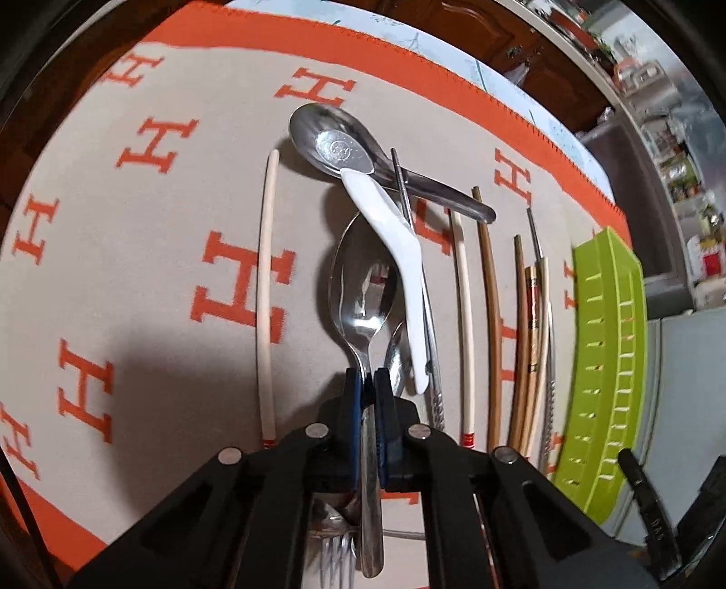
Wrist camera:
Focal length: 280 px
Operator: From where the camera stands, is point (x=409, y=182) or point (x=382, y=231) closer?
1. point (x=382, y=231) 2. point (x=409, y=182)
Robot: 1
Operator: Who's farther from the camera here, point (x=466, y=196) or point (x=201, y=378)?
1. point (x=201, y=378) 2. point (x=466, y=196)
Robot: 2
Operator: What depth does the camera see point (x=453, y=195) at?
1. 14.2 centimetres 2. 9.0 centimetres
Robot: 1
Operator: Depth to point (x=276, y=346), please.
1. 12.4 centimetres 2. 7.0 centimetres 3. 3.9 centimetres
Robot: 1
